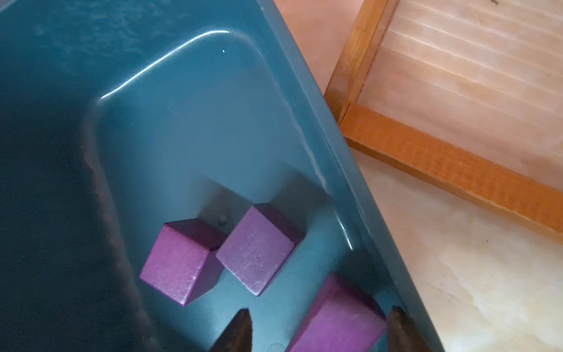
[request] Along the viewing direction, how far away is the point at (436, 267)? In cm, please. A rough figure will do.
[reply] 14 centimetres or so.
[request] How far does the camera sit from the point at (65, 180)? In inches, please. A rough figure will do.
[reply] The point at (65, 180) sits about 7 inches away.
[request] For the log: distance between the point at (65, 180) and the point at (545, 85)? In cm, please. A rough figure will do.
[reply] 28 centimetres
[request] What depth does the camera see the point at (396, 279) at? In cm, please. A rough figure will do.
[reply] It's about 8 centimetres away.
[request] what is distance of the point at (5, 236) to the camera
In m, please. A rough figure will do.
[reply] About 0.14 metres from the camera.
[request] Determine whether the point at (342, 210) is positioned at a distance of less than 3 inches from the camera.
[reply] no
